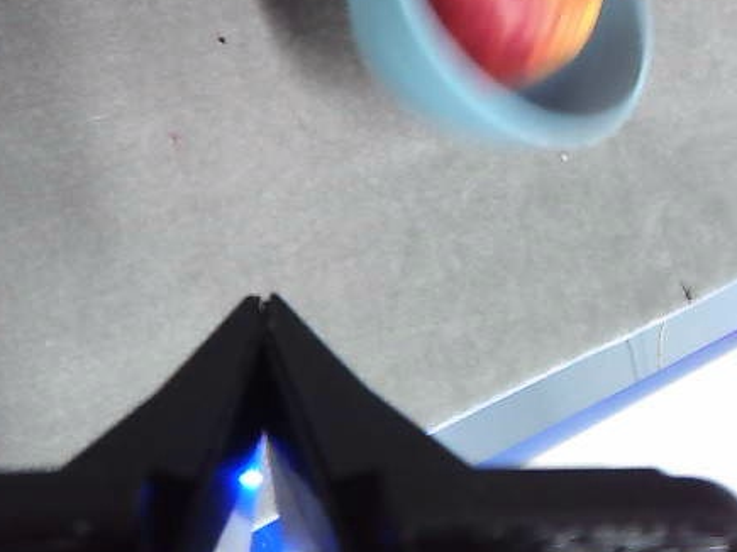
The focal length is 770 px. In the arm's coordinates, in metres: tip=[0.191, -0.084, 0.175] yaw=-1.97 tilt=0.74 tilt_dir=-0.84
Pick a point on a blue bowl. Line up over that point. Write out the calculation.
Blue bowl: pixel (578, 105)
Where the gripper would land: (94, 382)
Gap right in the picture ≈ 0.172 m
Gap up in the picture ≈ 0.103 m
Picture right, in the arm's axes = (cos(yaw), sin(yaw)) = (cos(-1.97), sin(-1.97)) = (-0.389, -0.921)
Picture up, in the arm's axes = (-sin(yaw), cos(yaw)) = (0.921, -0.389)
Move = gap right · picture right + gap up · picture up = 0.172 · (-0.389, -0.921) + 0.103 · (0.921, -0.389) = (0.028, -0.198) m
New position = tip + move = (0.191, -0.084) + (0.028, -0.198) = (0.219, -0.282) m
Distance to move = √(0.028² + (-0.198)²) = 0.200 m
Lined up already (within 0.02 m)? 0.200 ≥ 0.02, so no
